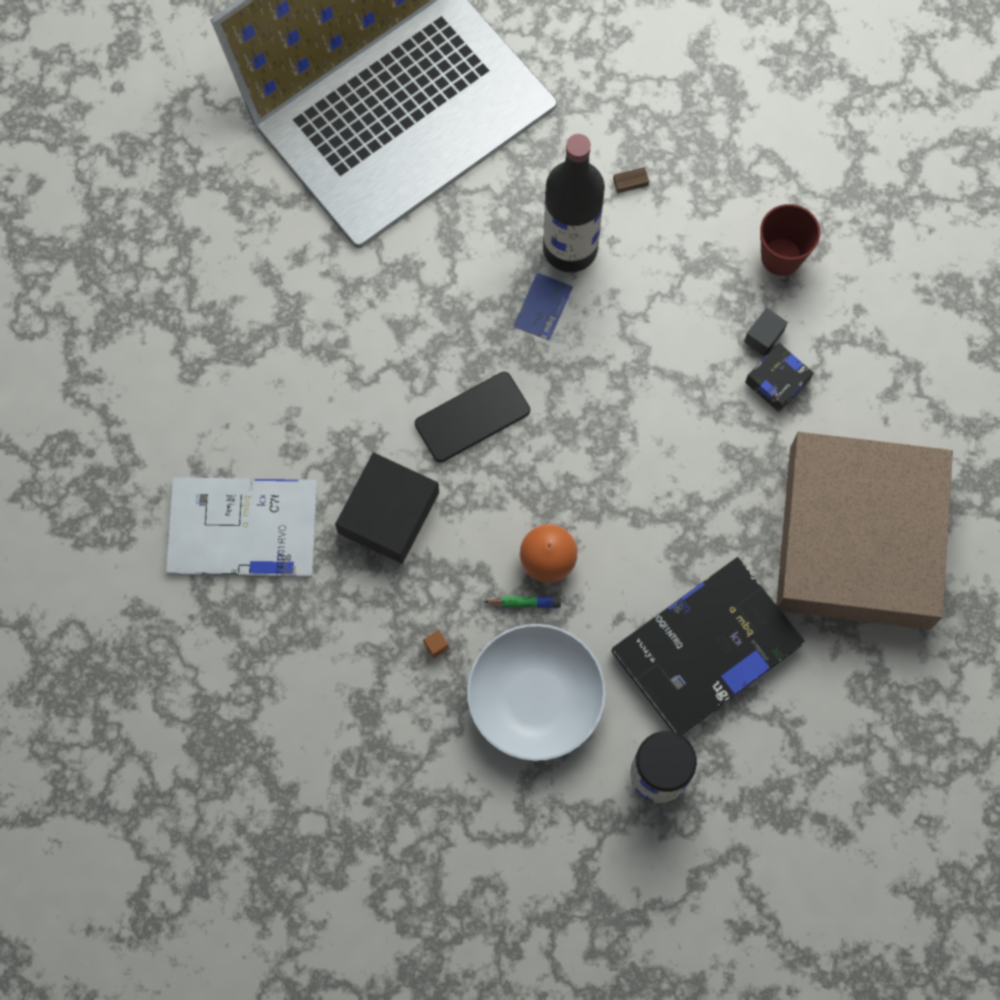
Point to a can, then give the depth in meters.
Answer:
(663, 766), 2.251 meters

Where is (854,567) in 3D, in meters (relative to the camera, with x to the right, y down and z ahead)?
(0.447, 0.085, 2.361)

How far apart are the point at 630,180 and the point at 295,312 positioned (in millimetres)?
495

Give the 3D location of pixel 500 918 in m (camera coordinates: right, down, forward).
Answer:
(0.001, 0.517, 2.309)

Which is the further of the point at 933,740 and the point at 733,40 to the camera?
the point at 733,40

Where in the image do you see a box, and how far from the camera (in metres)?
[387,507], 2.409 metres

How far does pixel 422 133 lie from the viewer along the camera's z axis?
2.599m

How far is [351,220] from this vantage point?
2.563m

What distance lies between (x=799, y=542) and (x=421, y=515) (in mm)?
483

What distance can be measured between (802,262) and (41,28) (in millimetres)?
1126

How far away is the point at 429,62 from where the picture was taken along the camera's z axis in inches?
103.53

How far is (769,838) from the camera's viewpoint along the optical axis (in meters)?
2.335

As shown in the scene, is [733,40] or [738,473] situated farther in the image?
[733,40]

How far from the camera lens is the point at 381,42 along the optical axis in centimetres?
264.0

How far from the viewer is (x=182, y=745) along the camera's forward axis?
7.779 feet

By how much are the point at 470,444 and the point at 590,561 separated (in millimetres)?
223

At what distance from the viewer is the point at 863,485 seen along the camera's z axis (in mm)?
2391

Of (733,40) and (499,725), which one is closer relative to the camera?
(499,725)

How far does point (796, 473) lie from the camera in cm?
239.6
